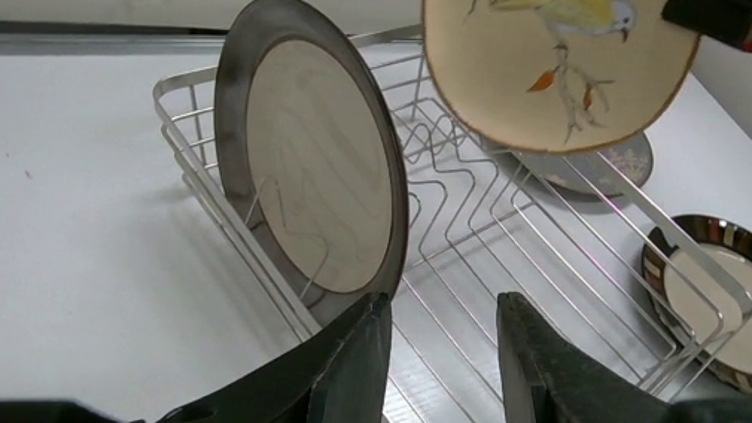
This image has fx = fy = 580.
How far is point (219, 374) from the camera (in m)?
0.41
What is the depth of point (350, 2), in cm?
68.7
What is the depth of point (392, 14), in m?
0.72
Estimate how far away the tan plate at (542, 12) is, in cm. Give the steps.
Real span ≈ 16.5 cm
Edges: (423, 12), (660, 12)
Span in the image = 660 - 423 = 237 px
Depth = focal length * real span / span in the image = 580 * 16.5 / 237 = 40.4 cm
